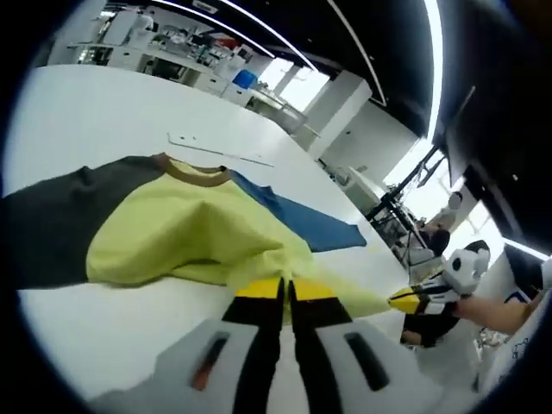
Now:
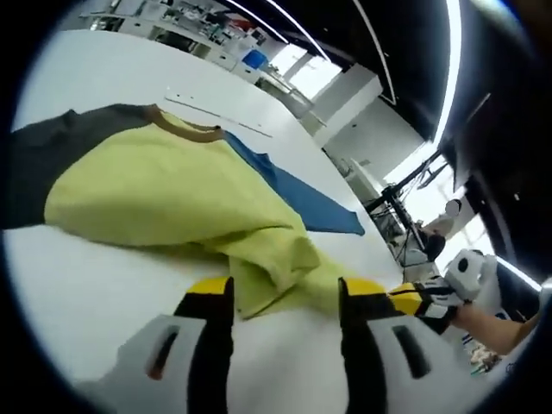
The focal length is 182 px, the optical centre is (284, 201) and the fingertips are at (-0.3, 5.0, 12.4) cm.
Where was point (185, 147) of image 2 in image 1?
[198, 193]
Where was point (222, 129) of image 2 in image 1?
[228, 169]
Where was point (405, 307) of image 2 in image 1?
[405, 308]
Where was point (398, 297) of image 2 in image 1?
[396, 301]
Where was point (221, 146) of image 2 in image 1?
[229, 186]
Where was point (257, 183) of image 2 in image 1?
[265, 217]
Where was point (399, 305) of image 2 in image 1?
[399, 307]
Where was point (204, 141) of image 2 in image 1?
[214, 185]
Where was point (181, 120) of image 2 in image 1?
[190, 166]
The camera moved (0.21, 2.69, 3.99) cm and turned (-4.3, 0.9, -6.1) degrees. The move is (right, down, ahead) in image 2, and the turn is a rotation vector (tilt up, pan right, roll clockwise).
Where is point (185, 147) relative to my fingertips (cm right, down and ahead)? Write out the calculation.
Match in image 1: (198, 193)
Lens distortion: too large to triangulate
Depth ≈ 20.2 cm
Right of the camera ≈ -12.7 cm
Down from the camera ≈ -7.0 cm
From the fingertips = (right, down, depth) - fingertips = (-12.7, -7.0, 20.2) - (-0.3, 5.0, 12.4) = (-12.4, -12.0, 7.8) cm
Between the fingers? no
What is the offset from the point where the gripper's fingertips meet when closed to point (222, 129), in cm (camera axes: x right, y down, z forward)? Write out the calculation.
Match in image 1: (228, 169)
Lens distortion: too large to triangulate
Depth ≈ 28.3 cm
Right of the camera ≈ -10.6 cm
Down from the camera ≈ -12.4 cm
From the fingertips = (right, down, depth) - fingertips = (-10.6, -12.4, 28.3) - (-0.3, 5.0, 12.4) = (-10.3, -17.4, 15.9) cm
Between the fingers? no
